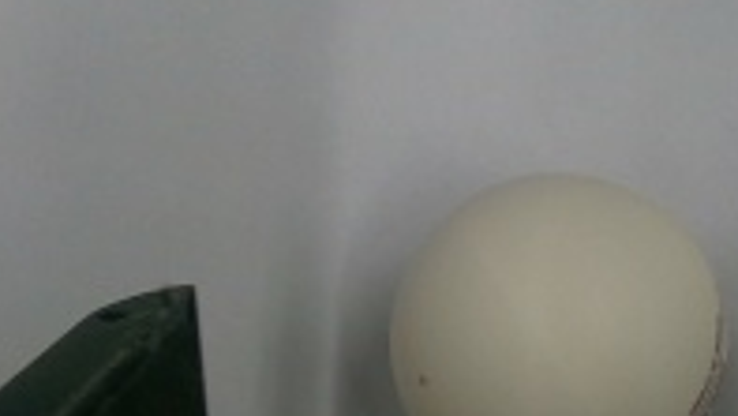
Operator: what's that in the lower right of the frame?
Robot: It's a smooth off-white rounded object, like a ball or an egg.
Operator: Give me the range from the camera to point <196, 245>. Use m. A rough figure will do.
Robot: 0.13m
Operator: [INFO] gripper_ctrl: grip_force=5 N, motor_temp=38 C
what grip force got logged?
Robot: The logged grip force was 5 N.
Operator: Looking at this photo, would you say point <215, 24> is nearer to the camera than the cream-white ball @ <556, 339>?
Robot: no
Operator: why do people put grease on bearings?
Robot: Grease cuts friction and wear and helps keep dirt and moisture out.
Operator: Which one is more distant from the lens: point <335, 76> or point <619, 335>?
Robot: point <335, 76>
Operator: please estimate depth for point <114, 99>
Use m. A rough figure will do.
Robot: 0.14m
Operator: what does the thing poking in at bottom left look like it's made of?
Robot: dark plastic or rubber, probably
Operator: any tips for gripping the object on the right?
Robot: light, even squeeze
